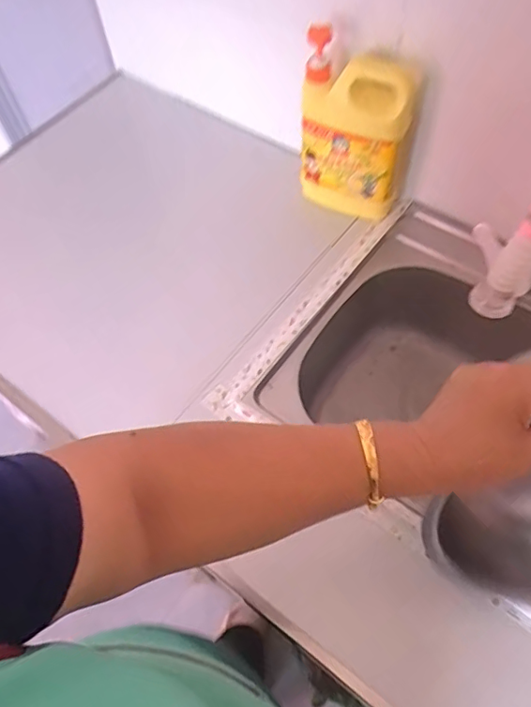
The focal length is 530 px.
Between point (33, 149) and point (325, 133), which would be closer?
point (325, 133)

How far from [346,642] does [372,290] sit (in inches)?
18.89

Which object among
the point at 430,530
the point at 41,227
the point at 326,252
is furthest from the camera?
the point at 41,227

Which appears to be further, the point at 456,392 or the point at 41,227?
the point at 41,227

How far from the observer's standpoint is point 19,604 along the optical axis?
213mm

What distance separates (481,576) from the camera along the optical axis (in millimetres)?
528

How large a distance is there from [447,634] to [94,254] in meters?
1.124

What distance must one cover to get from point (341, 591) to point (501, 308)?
15.80 inches

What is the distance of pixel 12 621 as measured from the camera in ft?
0.689

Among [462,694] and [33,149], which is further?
[33,149]

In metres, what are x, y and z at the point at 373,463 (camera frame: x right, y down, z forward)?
(0.067, 0.068, 0.328)

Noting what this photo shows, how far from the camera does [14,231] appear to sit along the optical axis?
3.495 feet

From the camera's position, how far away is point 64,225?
1179mm

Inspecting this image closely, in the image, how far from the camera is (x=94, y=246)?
1.317 m

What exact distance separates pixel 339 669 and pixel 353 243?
56.3 cm

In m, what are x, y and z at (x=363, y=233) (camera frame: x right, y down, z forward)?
(0.150, -0.185, 0.815)

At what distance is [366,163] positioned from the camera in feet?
2.428

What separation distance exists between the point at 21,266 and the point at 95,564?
3.297 ft

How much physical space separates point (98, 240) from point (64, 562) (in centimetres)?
118.9

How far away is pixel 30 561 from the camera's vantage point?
0.219m

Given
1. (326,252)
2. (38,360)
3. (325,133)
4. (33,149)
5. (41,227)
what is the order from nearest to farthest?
1. (325,133)
2. (326,252)
3. (33,149)
4. (41,227)
5. (38,360)

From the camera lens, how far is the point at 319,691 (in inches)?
36.70

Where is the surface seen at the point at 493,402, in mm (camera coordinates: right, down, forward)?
(143, 31, 334)
